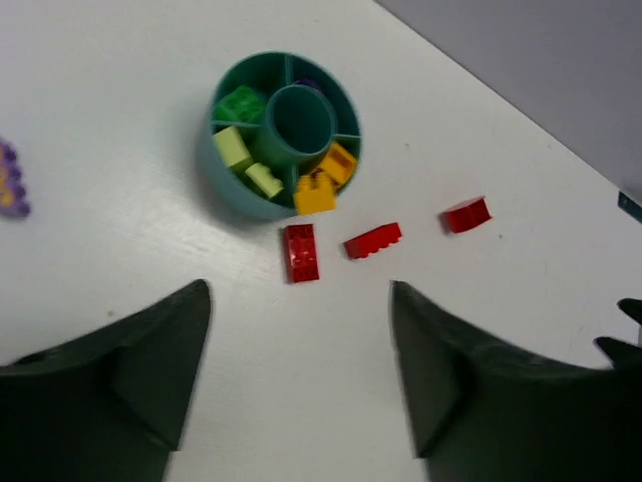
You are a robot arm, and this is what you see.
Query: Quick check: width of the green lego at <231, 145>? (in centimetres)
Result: ~2.1cm
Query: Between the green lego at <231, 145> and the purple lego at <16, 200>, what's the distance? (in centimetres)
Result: ~18.2cm
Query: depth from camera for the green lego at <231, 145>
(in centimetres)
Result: ~33.5cm
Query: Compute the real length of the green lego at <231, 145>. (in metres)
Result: ~0.038m
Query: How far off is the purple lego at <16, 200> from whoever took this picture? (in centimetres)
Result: ~32.1cm
